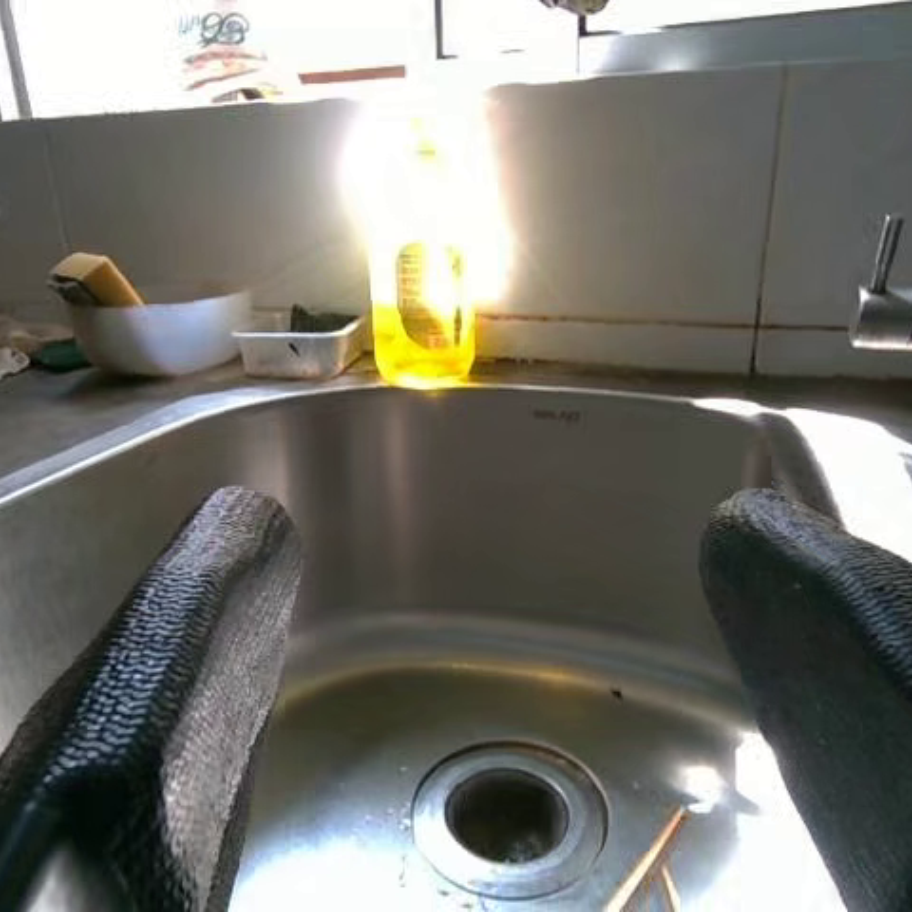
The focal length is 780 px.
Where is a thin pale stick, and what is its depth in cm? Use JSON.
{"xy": [652, 865], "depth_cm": 39.1}
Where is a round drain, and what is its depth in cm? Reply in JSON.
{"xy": [508, 814], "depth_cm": 42.9}
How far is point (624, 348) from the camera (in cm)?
51.8
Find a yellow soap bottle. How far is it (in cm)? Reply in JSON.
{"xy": [422, 287], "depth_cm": 48.3}
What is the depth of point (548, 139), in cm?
49.4
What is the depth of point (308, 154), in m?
0.556
